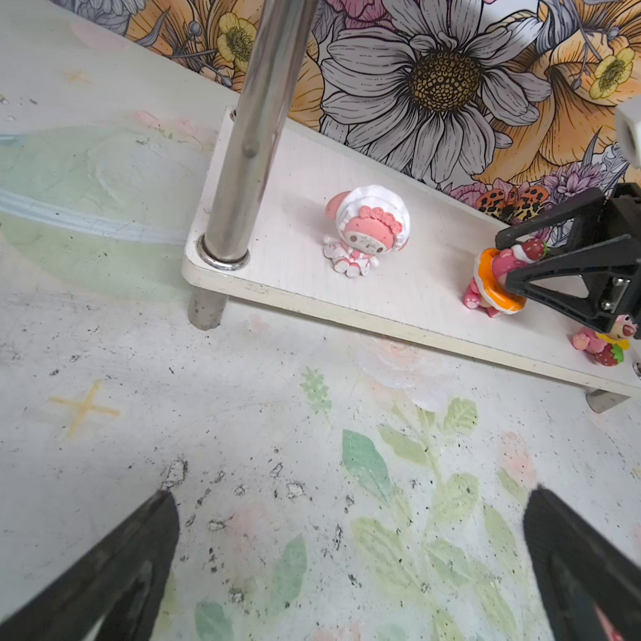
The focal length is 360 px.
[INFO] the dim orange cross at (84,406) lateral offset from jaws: Left 15 centimetres.
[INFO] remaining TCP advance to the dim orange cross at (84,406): 9 centimetres.
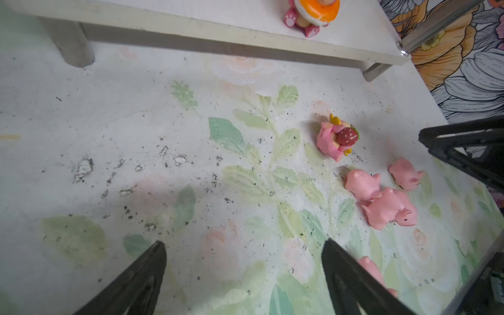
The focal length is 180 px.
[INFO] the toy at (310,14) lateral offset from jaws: Right 6 centimetres.
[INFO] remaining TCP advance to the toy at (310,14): 14 centimetres.
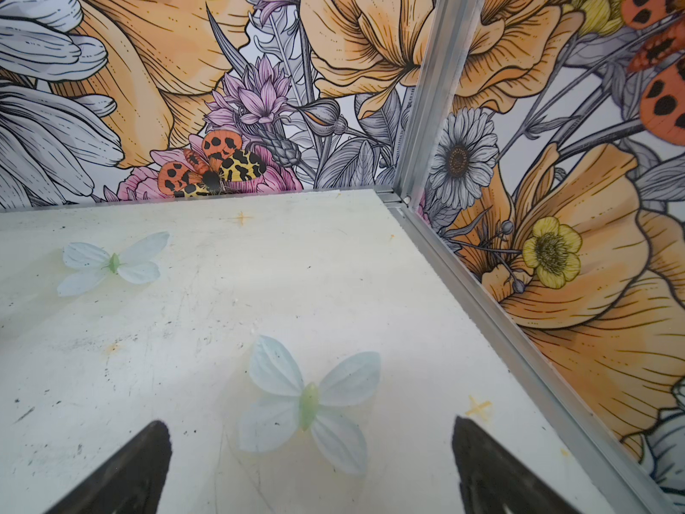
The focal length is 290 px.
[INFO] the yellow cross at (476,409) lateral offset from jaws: Right 12 centimetres.
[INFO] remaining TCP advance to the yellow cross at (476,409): 8 centimetres.
